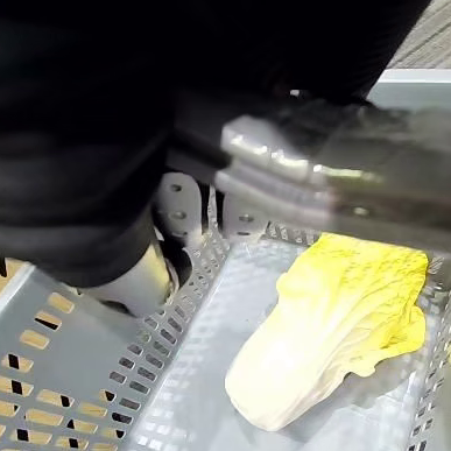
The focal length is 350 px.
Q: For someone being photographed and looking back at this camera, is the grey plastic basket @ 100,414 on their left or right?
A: right
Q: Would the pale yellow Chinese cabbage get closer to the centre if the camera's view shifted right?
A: yes
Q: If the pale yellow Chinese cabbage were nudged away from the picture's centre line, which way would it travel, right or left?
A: right
